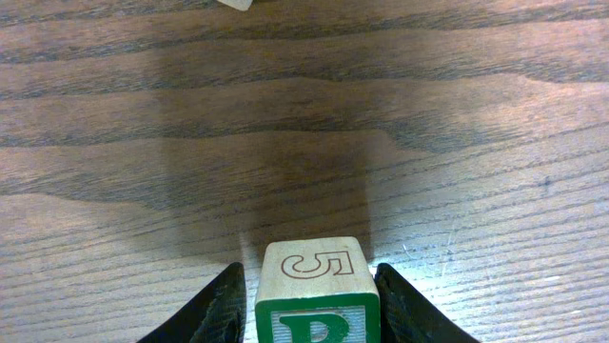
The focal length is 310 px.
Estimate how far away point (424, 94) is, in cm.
9.1
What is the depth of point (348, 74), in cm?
8.9
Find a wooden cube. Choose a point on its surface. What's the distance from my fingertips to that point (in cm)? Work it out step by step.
Where the fingertips would meet: pixel (303, 281), depth ≈ 9.5 cm
Wooden cube: pixel (318, 293), depth ≈ 7.4 cm
Forward = object depth − fingertip depth = 7.4 − 9.5 = -2.1 cm
Right of the fingertips ≈ 0.4 cm
Down from the fingertips ≈ -0.4 cm
Straight-line distance = √(forward² + right² + down²) = √((-2.1)² + 0.4² + (-0.4)²) = 2.2 cm
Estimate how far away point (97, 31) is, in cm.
8.5
